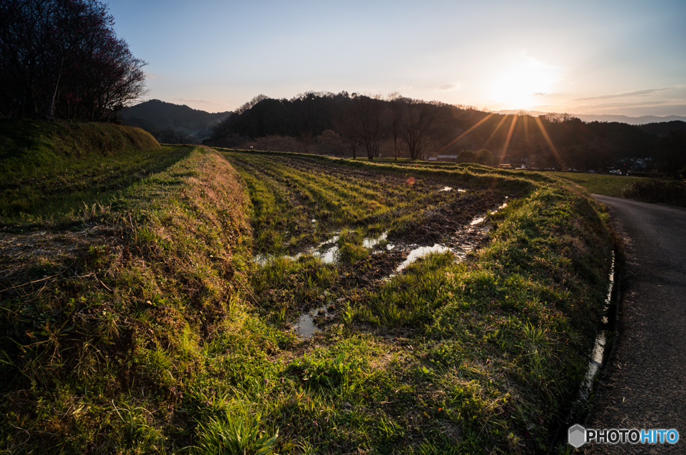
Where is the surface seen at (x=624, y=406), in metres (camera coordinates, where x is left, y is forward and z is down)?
(-3.26, 2.89, 2.08)

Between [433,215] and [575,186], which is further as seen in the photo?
[575,186]

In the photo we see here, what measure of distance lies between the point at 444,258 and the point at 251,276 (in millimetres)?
4768

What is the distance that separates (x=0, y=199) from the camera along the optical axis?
740cm

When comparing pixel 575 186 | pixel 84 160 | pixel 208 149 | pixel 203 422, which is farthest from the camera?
pixel 208 149

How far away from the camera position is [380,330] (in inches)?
164

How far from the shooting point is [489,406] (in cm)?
265

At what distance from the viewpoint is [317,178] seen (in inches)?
744

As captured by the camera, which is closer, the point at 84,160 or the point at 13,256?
the point at 13,256

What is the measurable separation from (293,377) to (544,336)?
11.8 feet

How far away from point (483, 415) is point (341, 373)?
5.16ft

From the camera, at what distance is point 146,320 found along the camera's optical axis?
278 centimetres

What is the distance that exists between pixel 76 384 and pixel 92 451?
1.80 feet

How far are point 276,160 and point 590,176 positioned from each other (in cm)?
4421

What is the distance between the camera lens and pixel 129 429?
210cm

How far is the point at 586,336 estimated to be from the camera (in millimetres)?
4113

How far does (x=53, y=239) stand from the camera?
3.01 metres

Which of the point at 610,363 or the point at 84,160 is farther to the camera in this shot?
the point at 84,160

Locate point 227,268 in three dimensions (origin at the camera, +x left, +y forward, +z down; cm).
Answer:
(236, 509, 84)

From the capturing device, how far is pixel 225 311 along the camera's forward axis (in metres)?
3.98

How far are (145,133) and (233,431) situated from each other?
43.5 meters

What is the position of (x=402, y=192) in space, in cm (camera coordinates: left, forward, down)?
(-347, 1459, -206)

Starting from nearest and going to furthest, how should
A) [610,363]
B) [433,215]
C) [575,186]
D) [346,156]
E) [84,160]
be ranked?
[610,363], [433,215], [84,160], [575,186], [346,156]
